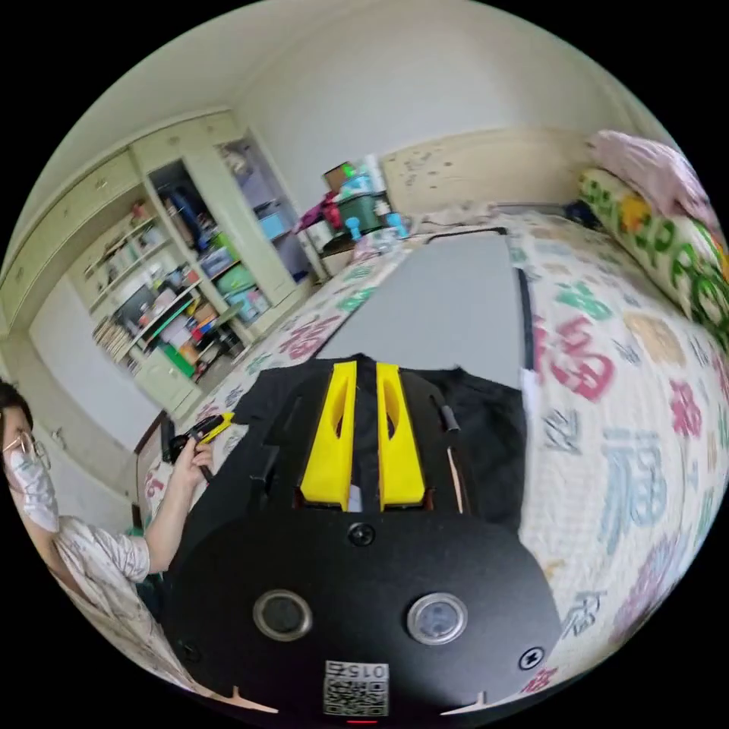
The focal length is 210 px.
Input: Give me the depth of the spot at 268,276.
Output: 121.8 inches
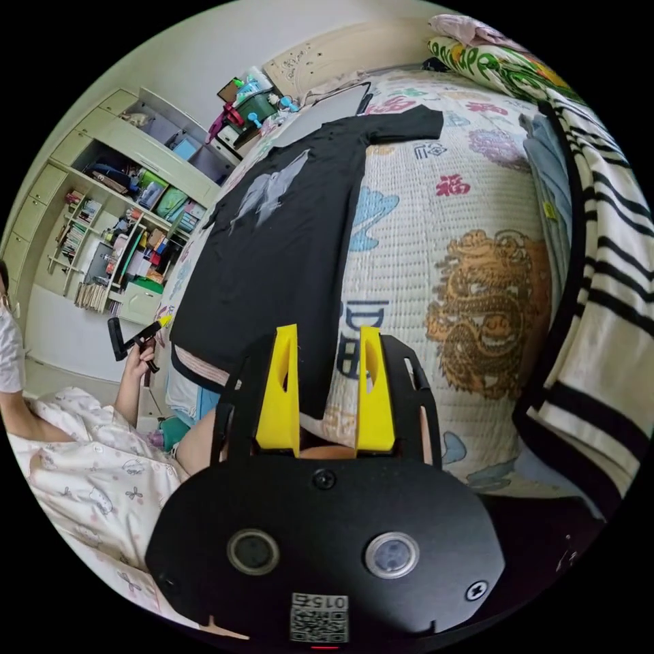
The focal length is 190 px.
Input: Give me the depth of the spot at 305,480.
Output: 1.8 inches
